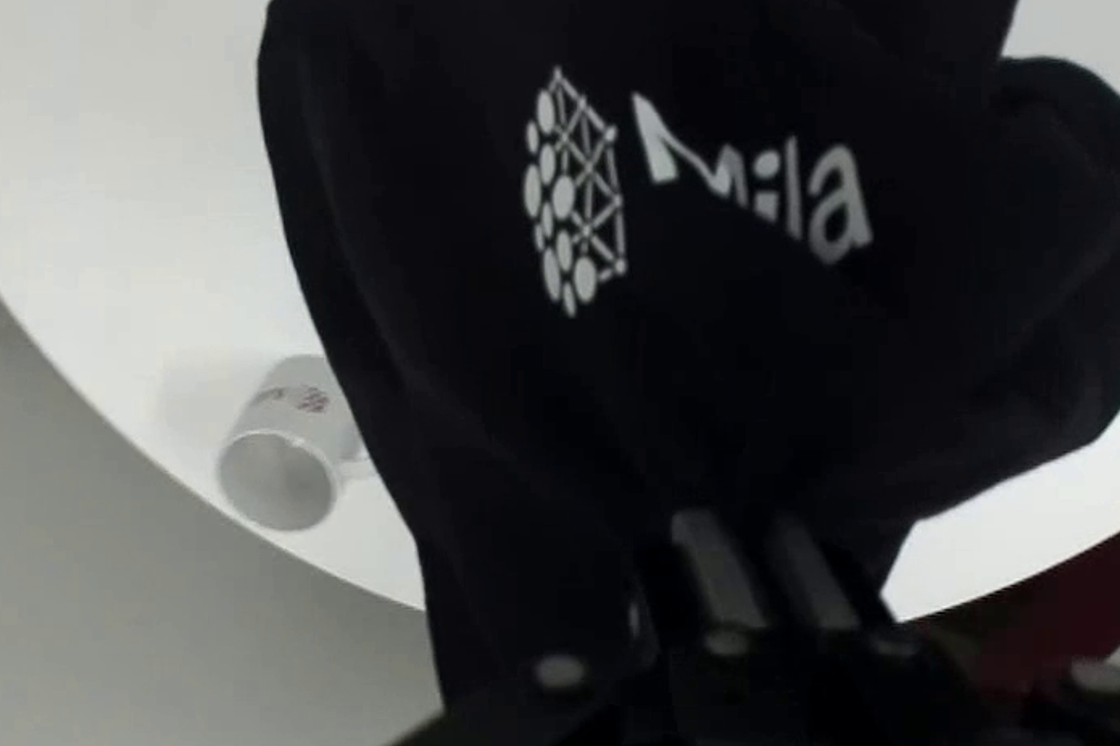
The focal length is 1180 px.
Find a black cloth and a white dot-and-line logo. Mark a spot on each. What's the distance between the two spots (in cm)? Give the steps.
Black cloth: pixel (750, 256), depth: about 18.6 cm
White dot-and-line logo: pixel (571, 140), depth: about 20.1 cm
Difference across the image: about 3.5 cm
Depth difference = 20.1 - 18.6 = 1.5 cm
Total distance = sqrt(difference across the image^2 + depth difference^2) = sqrt(3.5^2 + 1.5^2) = 3.8 cm
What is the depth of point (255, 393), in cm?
82.5
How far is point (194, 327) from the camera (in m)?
0.805
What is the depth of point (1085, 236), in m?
0.172
